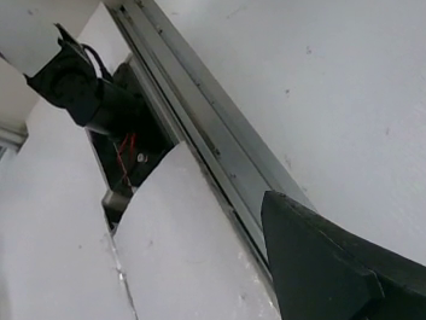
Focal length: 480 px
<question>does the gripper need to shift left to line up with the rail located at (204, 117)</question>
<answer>No.</answer>
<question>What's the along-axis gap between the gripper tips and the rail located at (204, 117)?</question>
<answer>Around 26.1 centimetres.</answer>
